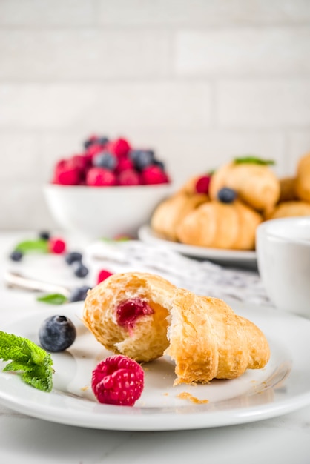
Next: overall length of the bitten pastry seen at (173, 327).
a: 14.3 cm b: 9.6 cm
b: 9.6 cm

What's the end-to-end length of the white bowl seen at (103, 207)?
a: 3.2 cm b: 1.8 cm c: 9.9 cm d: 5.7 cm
c: 9.9 cm

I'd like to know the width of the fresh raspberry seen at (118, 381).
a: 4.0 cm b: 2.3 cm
b: 2.3 cm

